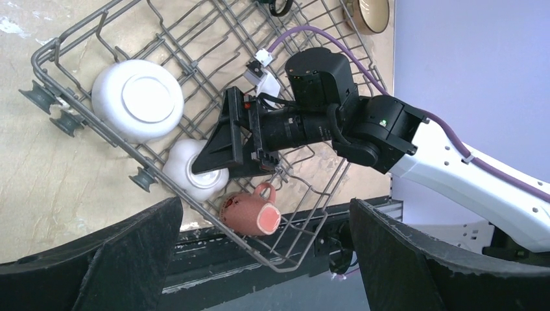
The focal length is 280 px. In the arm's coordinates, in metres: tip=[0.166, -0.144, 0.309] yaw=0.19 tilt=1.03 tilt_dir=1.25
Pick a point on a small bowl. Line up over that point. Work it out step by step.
Small bowl: pixel (136, 90)
Spot straight below the gripper: (149, 177)
Gap right in the picture ≈ -0.010 m
Gap up in the picture ≈ 0.101 m
Picture right, in the arm's axes = (cos(yaw), sin(yaw)) = (cos(0.19), sin(0.19)) = (0.982, 0.189)
Picture up, in the arm's axes = (-sin(yaw), cos(yaw)) = (-0.189, 0.982)
Move = gap right * picture right + gap up * picture up = -0.010 * (0.982, 0.189) + 0.101 * (-0.189, 0.982) = (-0.029, 0.097) m
Goal = tip + move = (0.166, -0.144) + (-0.029, 0.097) = (0.137, -0.047) m
Distance to move = sqrt((-0.029)^2 + 0.097^2) = 0.101 m
Lined up before moving (within 0.02 m)? 0.101 >= 0.02, so no
